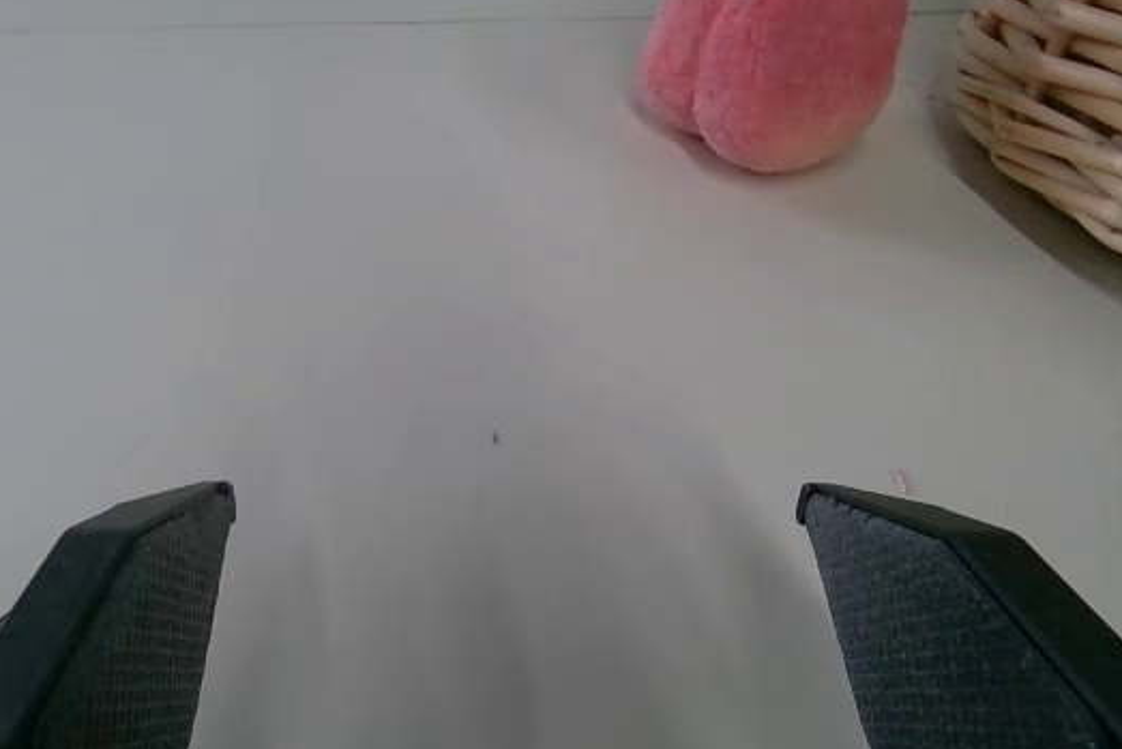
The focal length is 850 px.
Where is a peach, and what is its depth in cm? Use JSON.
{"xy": [777, 43], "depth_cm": 20.4}
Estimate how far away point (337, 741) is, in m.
0.12
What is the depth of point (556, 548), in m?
0.14
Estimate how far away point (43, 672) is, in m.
0.06
